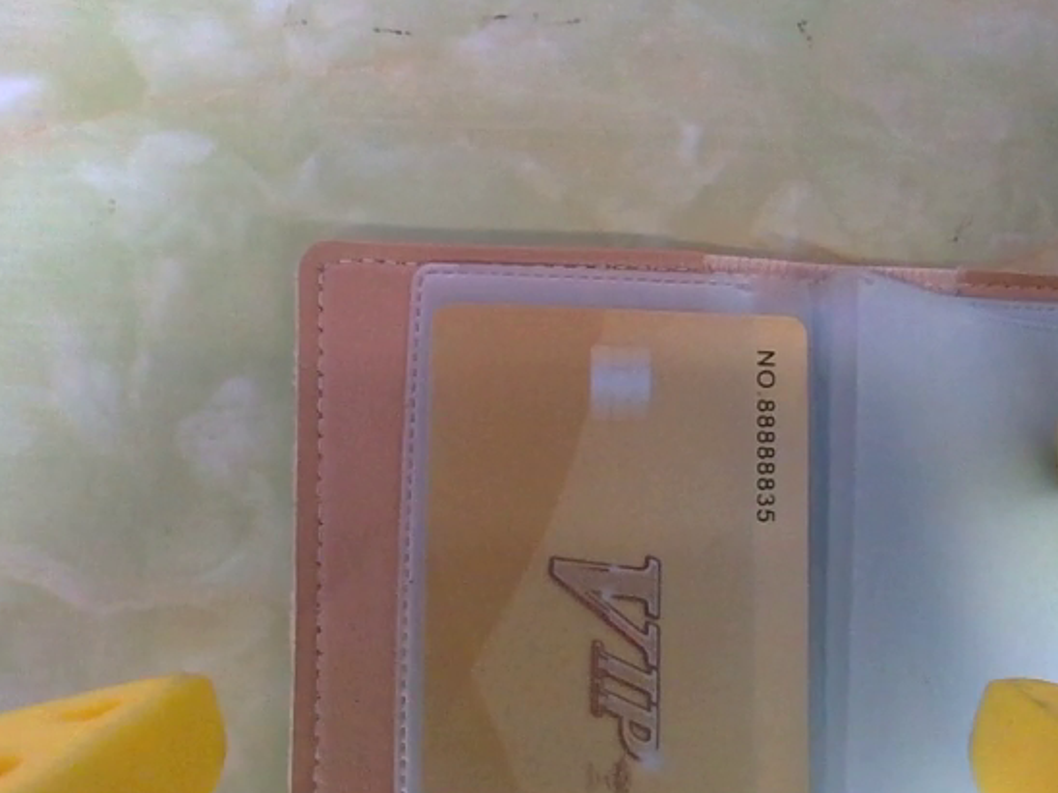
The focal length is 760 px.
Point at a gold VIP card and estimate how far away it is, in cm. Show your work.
Location: (611, 645)
Opposite edges: (423, 600), (806, 600)
Size in pixels = 806 - 423 = 383 px
Physical size ≈ 5.5 cm
Depth = focal length × physical size / size in pixels = 760 × 5.5 / 383 = 10.9 cm
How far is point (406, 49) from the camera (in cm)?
11.8
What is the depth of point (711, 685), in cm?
10.9
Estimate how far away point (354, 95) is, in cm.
11.6
